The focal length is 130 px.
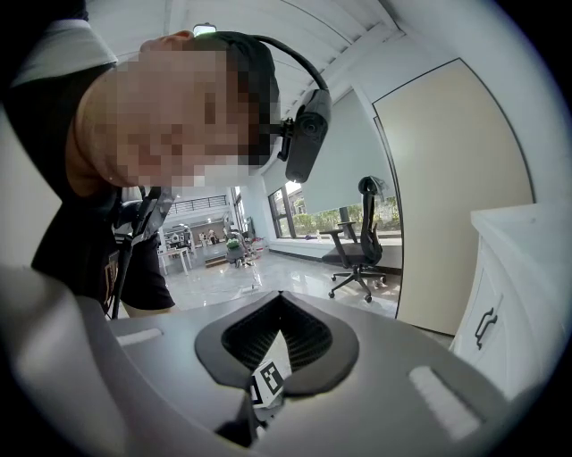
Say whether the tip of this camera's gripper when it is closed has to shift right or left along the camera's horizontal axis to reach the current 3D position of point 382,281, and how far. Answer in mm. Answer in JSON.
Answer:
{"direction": "right", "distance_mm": 1203}

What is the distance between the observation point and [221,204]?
5172mm

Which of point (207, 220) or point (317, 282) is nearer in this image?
point (317, 282)

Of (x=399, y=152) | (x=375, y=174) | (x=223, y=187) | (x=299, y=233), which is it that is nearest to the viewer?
(x=399, y=152)

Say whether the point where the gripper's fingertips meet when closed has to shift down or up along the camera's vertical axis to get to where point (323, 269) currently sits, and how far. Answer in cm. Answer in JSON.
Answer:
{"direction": "down", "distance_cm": 74.8}

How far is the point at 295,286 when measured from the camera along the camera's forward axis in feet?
6.354

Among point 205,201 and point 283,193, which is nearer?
point 283,193

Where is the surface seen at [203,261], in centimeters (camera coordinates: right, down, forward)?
(-302.4, 141.4, 466.3)

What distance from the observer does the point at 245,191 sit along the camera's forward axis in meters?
5.497

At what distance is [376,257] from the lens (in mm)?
1180

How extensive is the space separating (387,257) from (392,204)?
929 millimetres

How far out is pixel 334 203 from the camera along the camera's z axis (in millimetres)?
2222

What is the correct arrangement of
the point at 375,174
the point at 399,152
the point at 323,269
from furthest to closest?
the point at 323,269, the point at 375,174, the point at 399,152

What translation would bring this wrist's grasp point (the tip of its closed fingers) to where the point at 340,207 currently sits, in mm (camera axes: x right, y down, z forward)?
(989, -336, 2022)

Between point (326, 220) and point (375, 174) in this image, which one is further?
point (326, 220)

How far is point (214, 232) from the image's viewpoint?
4959 mm

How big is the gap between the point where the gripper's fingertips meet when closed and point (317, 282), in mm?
2028

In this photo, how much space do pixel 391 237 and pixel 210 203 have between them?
567.9 centimetres

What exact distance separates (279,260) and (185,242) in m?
3.755

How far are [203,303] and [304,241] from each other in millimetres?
2375

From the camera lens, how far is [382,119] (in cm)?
79.4

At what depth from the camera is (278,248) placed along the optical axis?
418.5 centimetres

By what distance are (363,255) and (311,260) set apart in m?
1.716

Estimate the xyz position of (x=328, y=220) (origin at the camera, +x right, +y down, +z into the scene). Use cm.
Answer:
(95.8, -7.3, 269.3)

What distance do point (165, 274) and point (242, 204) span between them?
3.983m

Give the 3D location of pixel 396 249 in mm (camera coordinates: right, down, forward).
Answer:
(1393, 306, 1338)

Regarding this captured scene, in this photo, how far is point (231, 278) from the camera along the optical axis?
2899 millimetres
